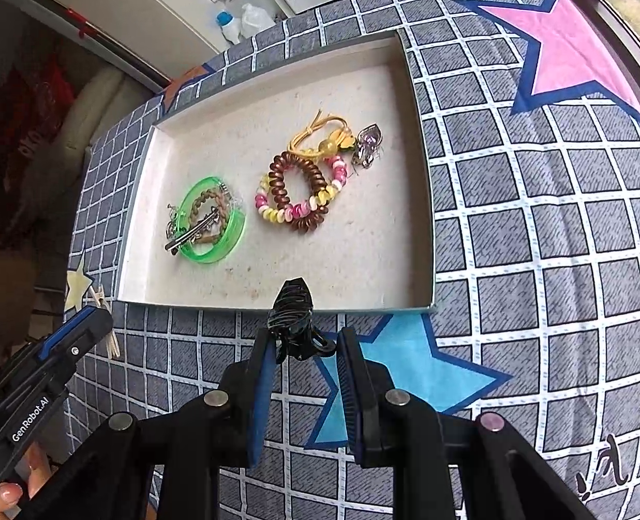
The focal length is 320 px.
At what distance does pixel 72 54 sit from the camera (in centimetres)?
84.4

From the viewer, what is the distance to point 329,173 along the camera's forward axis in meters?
0.228

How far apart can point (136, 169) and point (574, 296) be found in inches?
19.11

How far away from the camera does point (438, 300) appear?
0.183 meters

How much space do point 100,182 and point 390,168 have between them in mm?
464

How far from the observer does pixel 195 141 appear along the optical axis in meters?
0.316

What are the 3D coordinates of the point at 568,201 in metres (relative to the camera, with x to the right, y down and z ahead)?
(0.160, -0.037, 0.155)

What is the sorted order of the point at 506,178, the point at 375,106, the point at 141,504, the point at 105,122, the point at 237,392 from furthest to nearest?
the point at 105,122
the point at 375,106
the point at 506,178
the point at 237,392
the point at 141,504

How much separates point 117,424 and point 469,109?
25.7 cm

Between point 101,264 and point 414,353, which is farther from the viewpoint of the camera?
point 101,264

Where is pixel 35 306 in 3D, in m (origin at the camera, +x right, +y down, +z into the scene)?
(-1.707, 0.284, 1.330)

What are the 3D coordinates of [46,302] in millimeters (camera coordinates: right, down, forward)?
(-1673, 267, 1411)

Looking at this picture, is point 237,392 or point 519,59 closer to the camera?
point 237,392

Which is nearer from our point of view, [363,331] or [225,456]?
[225,456]

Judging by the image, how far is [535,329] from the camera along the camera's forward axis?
0.152 meters

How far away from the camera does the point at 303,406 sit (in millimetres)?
204

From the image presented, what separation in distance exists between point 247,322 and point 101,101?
1230mm

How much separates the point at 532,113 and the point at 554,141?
0.028 metres

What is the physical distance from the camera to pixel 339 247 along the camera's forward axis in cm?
21.5

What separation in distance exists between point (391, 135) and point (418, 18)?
14.7cm

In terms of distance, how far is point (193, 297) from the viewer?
0.874 feet

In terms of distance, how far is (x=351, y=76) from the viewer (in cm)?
24.4

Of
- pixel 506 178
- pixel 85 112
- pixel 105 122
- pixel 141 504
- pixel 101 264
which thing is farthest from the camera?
pixel 105 122
